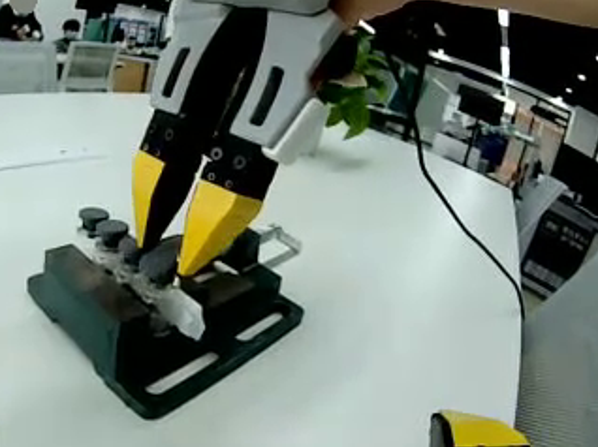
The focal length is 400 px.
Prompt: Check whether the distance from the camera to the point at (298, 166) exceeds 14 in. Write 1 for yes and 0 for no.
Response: 1

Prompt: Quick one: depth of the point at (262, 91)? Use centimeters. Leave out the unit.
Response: 15.9

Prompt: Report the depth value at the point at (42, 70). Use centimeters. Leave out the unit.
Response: 108.1

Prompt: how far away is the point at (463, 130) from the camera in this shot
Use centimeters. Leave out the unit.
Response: 455.8

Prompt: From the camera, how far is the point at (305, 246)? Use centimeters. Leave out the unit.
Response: 43.3

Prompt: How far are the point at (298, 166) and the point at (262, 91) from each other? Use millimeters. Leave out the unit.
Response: 637

